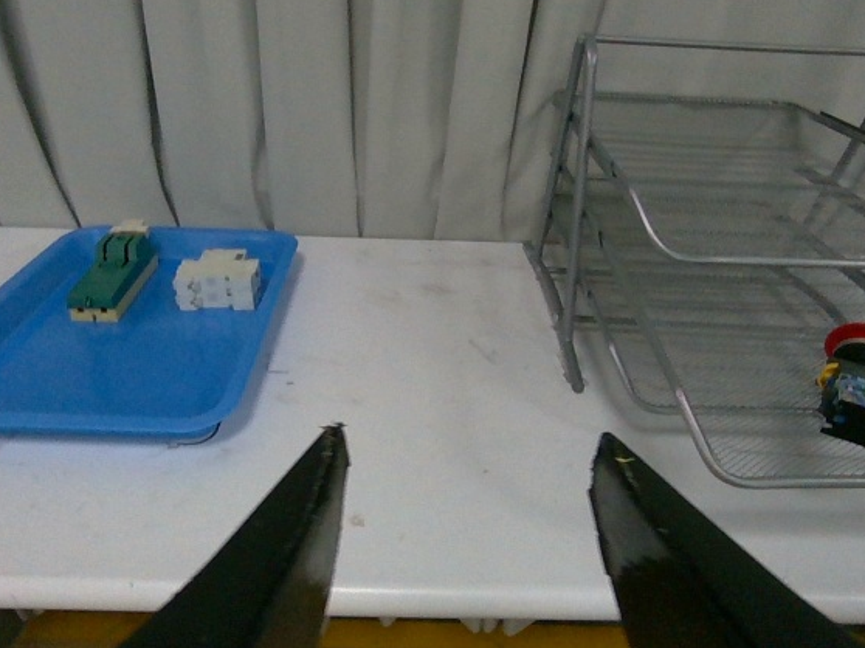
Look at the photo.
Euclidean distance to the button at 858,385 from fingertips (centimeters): 35.7
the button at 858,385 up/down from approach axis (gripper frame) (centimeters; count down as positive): 15.0
